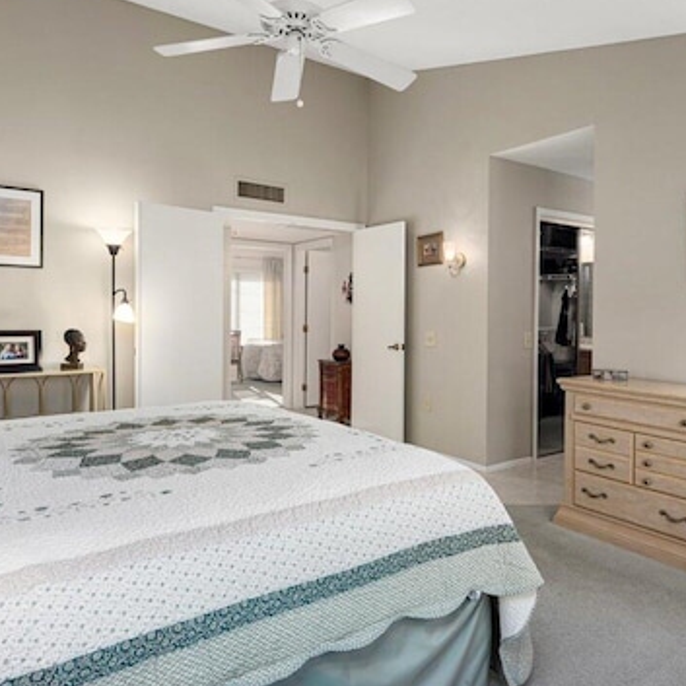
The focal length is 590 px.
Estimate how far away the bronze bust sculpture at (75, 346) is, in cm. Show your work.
Edge pixels: (75, 328), (73, 370)
True span ≈ 27.8 cm
Apparent span = √((75 - 73)² + (370 - 328)²) = 42 px
Depth = focal length × true span / apparent span = 590 × 27.8 / 42 = 390.5 cm
